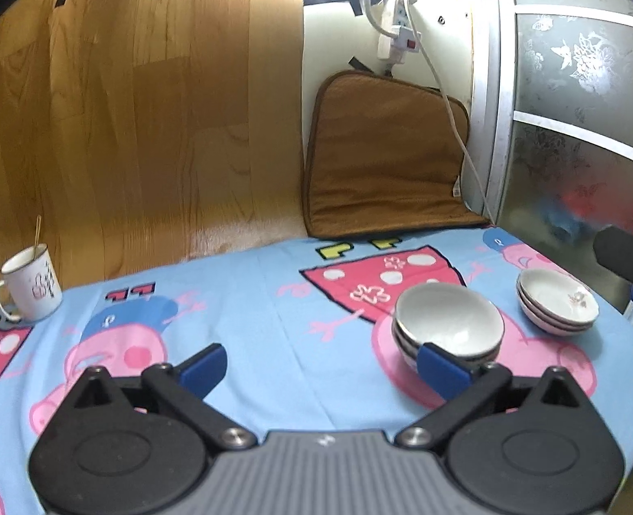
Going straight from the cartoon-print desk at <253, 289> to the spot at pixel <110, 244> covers 27.7 cm.
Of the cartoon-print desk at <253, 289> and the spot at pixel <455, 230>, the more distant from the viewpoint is the spot at pixel <455, 230>.
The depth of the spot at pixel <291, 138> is 48.2 cm.
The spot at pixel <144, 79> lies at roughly 34.0 cm from the camera.
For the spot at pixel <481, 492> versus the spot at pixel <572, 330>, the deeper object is the spot at pixel <572, 330>.
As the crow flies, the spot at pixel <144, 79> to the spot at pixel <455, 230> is 57.3 cm.
